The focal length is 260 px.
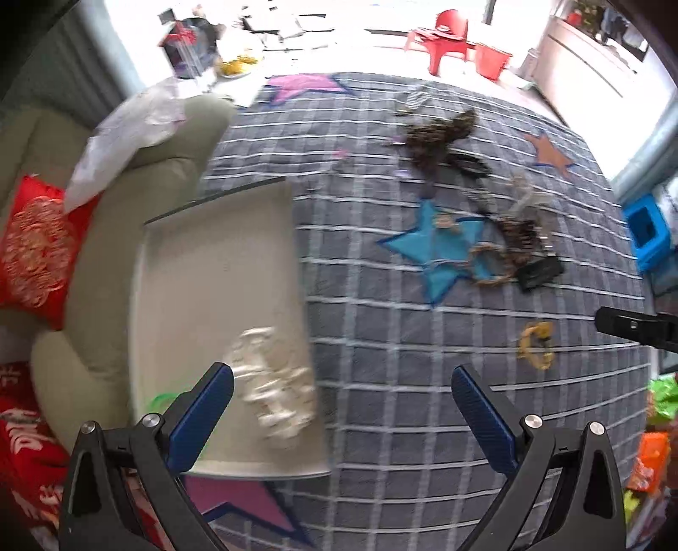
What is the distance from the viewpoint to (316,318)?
0.244 m

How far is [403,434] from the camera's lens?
20.8 cm

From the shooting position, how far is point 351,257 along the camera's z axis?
26.1cm

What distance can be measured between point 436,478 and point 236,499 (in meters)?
0.203

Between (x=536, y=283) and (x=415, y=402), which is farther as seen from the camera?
(x=536, y=283)

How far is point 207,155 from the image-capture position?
0.478 metres

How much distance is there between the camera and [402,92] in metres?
0.362

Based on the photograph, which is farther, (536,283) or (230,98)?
(230,98)

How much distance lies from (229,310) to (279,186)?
14.2cm

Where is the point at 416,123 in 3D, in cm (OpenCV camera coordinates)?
(11.4, -25.4, 32.8)

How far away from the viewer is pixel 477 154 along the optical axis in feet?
1.002

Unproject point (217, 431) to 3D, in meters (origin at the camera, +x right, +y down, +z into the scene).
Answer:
(-0.124, 0.141, 0.212)

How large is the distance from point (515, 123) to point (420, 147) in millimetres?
278

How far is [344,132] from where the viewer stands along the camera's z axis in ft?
1.057

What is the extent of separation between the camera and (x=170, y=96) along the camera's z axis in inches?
15.08

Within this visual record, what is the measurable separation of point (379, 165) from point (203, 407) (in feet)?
1.029

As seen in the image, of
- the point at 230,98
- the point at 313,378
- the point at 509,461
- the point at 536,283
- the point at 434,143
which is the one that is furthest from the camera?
the point at 230,98

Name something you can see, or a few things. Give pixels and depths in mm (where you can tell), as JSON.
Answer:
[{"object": "shallow white tray", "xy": [204, 271], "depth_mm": 262}, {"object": "green bangle", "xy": [163, 399]}, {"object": "pale green sofa", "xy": [136, 235], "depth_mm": 401}, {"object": "red embroidered cushion", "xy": [34, 250]}, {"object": "clear plastic bag", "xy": [127, 136]}, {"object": "cream dotted scrunchie", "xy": [271, 390], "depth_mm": 177}]
